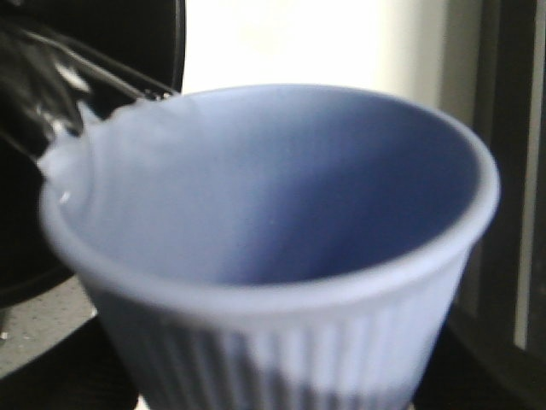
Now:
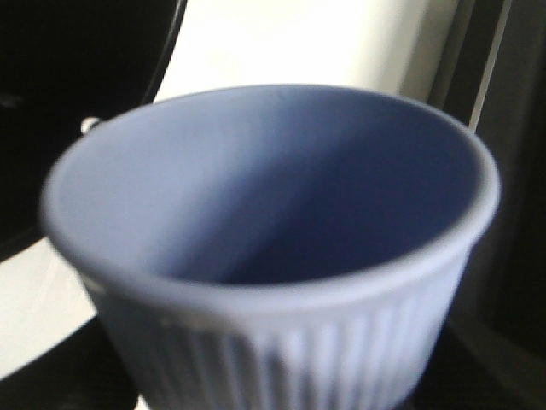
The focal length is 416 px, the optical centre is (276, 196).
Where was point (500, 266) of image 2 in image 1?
out of view
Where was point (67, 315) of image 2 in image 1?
hidden
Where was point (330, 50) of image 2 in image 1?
out of view
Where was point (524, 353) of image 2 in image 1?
on the gripper
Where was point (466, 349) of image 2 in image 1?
on the gripper
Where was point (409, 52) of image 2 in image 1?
out of view
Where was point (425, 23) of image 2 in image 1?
out of view
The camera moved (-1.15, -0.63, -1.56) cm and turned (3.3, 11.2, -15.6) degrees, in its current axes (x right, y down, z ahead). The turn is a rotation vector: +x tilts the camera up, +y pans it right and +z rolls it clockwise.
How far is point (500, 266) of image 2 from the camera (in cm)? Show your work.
In image 1: out of view, so can't triangulate
Estimated depth ≈ 33.0 cm
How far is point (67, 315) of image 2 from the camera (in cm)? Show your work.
In image 1: hidden, so can't triangulate
Estimated depth ≈ 35.6 cm
